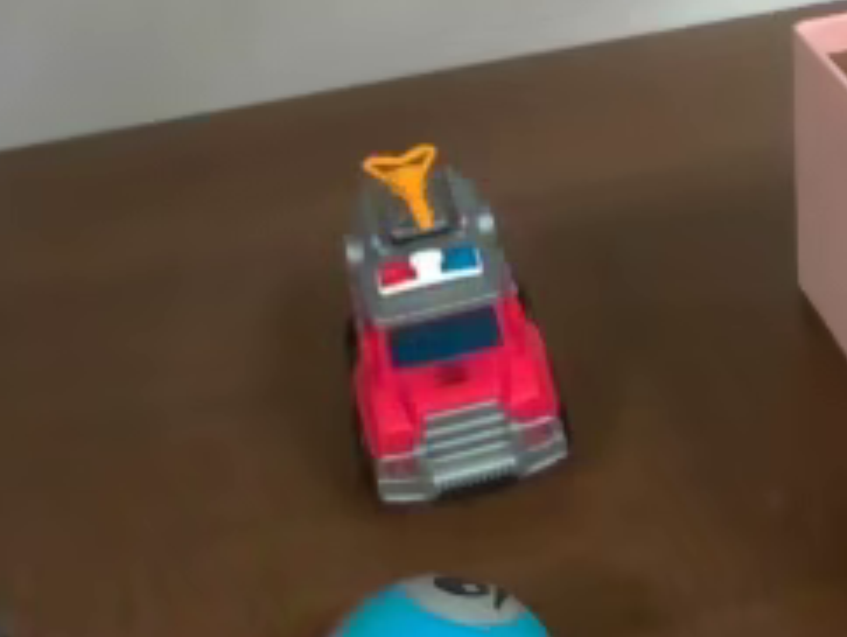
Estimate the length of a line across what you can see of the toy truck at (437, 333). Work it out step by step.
True size ≈ 10.7 cm
Edge pixels: (394, 160), (475, 486)
Size in pixels = √((475 − 394)² + (486 − 160)²) = 336 px
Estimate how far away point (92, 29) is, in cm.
60.0
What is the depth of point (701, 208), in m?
0.48
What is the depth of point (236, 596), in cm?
32.6
